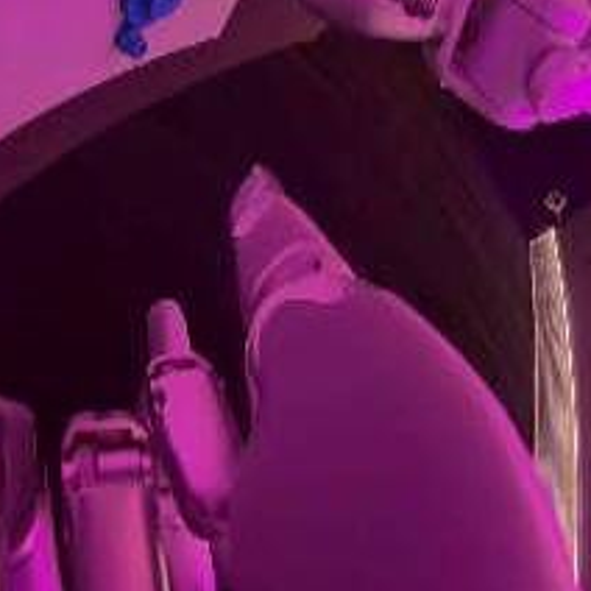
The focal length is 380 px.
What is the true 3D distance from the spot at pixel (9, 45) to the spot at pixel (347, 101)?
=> I'd say 137.2 cm.
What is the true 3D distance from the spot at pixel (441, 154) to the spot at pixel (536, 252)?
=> I'd say 102.9 cm.
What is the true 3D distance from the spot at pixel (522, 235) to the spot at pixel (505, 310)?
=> I'd say 83.9 cm.
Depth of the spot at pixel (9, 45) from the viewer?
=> The camera is 15.8 cm from the spot at pixel (9, 45).
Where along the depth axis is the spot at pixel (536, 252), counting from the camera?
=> I'd estimate 225.6 cm.
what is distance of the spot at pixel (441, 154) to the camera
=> Roughly 180.9 cm.
